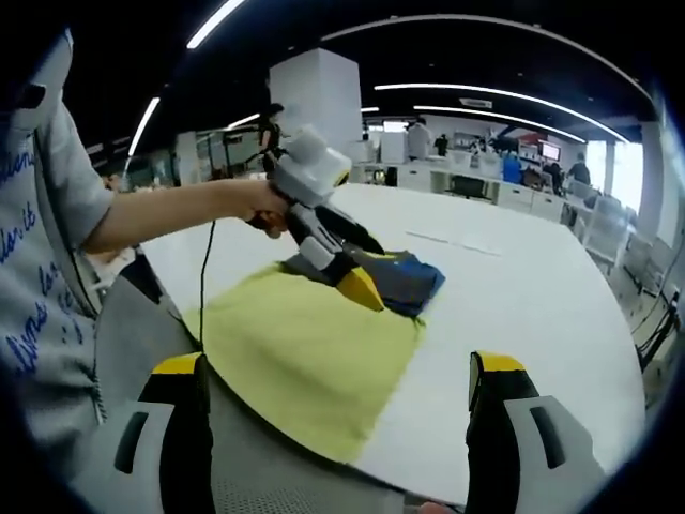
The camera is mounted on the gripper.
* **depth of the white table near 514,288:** 371 millimeters
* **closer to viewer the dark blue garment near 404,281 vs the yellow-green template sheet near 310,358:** the yellow-green template sheet
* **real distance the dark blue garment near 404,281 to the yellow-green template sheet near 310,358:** 226 millimeters
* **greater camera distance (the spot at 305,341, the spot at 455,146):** the spot at 455,146
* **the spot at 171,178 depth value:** 4410 millimeters
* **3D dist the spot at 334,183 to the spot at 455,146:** 6468 millimeters
